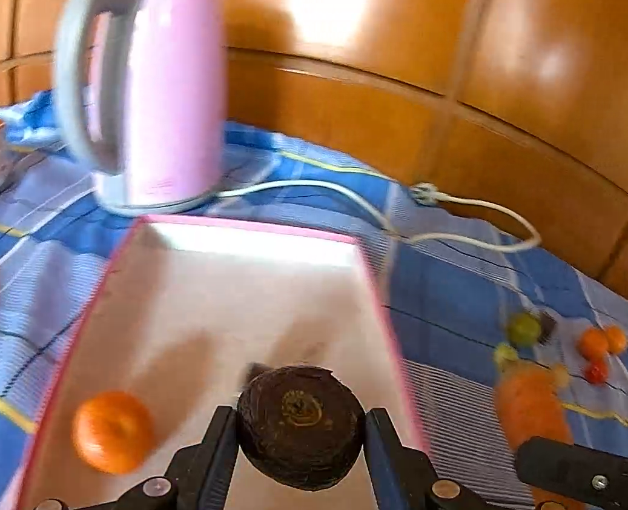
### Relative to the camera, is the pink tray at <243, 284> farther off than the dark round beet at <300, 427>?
Yes

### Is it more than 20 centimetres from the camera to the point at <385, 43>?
Yes

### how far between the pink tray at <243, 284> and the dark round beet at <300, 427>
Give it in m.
0.187 metres

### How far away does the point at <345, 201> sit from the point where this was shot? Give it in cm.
45.6 centimetres

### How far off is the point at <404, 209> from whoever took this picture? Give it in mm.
470 millimetres

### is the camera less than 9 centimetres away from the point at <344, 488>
No

